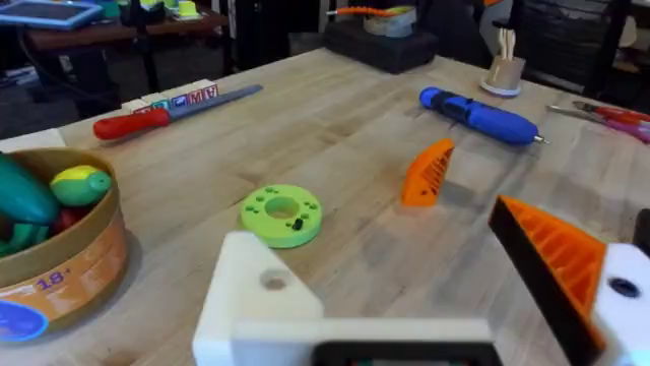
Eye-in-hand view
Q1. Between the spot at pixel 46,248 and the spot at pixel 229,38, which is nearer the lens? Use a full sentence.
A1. Between the spot at pixel 46,248 and the spot at pixel 229,38, the nearer to the camera turns out to be the spot at pixel 46,248.

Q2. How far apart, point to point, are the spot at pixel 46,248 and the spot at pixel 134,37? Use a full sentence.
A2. The real-world distance between the spot at pixel 46,248 and the spot at pixel 134,37 is approximately 130.3 cm.

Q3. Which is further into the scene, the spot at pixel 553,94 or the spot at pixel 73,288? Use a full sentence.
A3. Between the spot at pixel 553,94 and the spot at pixel 73,288, the one lying at greater depth is the spot at pixel 553,94.

